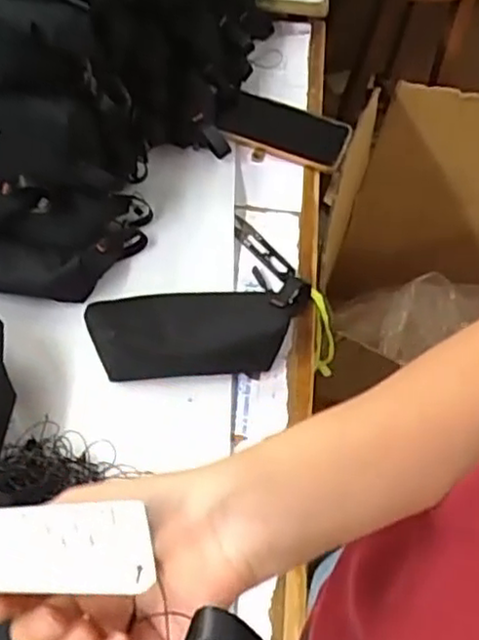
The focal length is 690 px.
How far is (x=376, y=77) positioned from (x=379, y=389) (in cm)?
155.6

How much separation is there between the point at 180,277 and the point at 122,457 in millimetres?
193

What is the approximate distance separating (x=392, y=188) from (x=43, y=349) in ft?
2.627

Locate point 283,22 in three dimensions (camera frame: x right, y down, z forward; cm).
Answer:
(5.5, -37.9, 89.2)

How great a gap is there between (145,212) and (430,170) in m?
0.679

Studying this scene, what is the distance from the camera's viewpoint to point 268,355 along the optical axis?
24.33 inches

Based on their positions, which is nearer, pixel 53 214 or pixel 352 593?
pixel 352 593

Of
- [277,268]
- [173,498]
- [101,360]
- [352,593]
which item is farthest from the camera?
[277,268]

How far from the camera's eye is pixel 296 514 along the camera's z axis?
286mm

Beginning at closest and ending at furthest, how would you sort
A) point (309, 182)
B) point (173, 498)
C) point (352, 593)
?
point (173, 498) → point (352, 593) → point (309, 182)

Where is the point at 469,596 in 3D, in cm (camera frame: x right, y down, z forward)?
(9.2, 11.1, 28.2)

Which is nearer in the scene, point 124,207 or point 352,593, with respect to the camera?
point 352,593

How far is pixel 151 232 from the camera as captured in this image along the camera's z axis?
0.713 m

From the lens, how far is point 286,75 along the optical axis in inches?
33.81

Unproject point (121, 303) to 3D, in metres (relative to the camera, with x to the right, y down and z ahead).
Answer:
(-0.111, -0.015, 0.645)

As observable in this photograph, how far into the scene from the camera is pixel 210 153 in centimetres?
76.5

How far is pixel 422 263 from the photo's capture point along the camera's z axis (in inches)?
54.12

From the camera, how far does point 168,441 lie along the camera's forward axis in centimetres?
59.3

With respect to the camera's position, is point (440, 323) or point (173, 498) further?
point (440, 323)

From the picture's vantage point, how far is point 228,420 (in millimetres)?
612

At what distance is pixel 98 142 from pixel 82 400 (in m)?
0.241

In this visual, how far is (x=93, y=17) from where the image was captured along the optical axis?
61.9 cm

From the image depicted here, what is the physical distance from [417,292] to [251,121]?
23.13 inches
